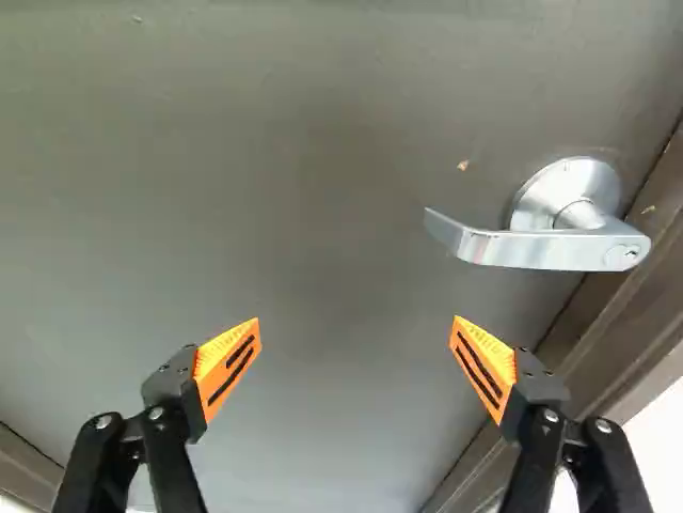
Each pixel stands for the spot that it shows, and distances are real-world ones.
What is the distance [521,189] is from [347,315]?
19.7 centimetres

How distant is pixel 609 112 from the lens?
0.17 metres

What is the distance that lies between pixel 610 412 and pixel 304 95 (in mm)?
383

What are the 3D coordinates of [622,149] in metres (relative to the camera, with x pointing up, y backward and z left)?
(0.089, -0.187, -0.207)

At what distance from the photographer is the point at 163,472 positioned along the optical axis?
0.08m

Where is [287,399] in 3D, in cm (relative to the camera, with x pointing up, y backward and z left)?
(-19.1, -36.6, 9.1)

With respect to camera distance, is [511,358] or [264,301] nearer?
[511,358]

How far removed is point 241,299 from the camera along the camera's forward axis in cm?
26.8

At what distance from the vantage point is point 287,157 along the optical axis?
0.19 metres

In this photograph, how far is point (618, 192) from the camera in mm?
199

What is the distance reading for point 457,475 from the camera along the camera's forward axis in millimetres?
499

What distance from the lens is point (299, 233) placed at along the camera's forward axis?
22.6 centimetres

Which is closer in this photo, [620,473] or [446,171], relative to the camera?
[620,473]

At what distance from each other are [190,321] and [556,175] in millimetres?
374

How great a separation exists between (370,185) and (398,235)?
0.168 feet

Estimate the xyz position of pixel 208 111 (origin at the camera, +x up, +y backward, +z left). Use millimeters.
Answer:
(108, -177, 100)

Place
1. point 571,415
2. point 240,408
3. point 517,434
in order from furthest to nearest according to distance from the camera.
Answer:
point 240,408, point 571,415, point 517,434

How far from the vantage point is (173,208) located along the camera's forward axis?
0.21 metres

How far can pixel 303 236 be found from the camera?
0.746ft

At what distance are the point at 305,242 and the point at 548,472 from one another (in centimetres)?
20.4

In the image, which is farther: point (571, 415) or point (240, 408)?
point (240, 408)

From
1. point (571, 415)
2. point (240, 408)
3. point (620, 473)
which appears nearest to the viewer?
point (620, 473)

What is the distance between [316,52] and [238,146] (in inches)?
3.25
